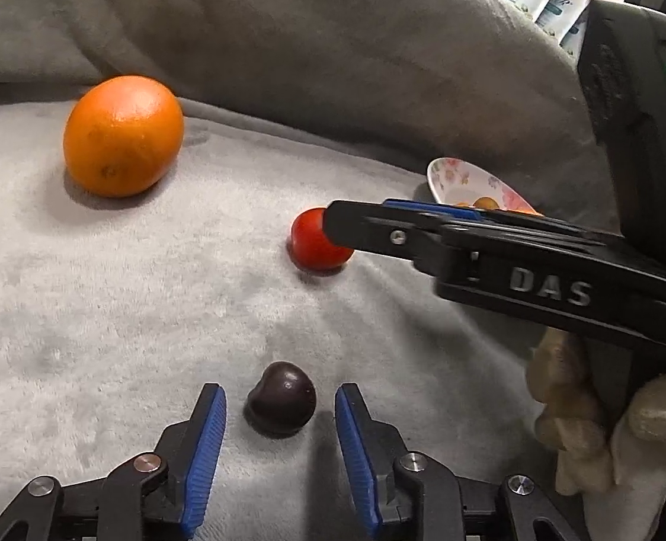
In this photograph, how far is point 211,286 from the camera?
152 mm

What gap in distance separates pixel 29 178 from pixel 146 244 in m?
0.089

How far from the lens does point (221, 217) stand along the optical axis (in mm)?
183

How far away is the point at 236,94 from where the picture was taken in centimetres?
25.1

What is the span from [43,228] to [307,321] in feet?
0.443

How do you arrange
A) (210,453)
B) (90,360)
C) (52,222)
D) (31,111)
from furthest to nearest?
(31,111), (52,222), (90,360), (210,453)

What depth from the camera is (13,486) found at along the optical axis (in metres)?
0.063

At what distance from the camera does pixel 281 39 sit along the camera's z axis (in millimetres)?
216

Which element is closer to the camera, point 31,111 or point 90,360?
point 90,360

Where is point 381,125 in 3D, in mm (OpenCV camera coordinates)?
(43, -121, 286)

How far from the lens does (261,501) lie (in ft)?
0.330

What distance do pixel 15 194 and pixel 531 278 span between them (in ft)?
0.731

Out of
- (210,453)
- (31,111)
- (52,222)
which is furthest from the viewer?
(31,111)

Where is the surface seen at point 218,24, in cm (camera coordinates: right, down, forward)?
(-7.0, -17.1, 20.0)

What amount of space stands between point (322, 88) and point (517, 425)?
0.259 meters

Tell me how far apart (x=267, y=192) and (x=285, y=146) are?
6.7 cm

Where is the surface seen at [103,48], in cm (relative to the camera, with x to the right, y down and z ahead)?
(-15.9, -17.0, 19.1)

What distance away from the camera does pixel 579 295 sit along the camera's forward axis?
0.072 meters

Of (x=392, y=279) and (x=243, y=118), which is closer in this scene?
(x=392, y=279)

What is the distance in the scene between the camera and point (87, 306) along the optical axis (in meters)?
0.119

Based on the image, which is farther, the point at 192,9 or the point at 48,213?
the point at 192,9

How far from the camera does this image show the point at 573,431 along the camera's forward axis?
0.368ft

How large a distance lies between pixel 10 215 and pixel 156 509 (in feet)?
0.530
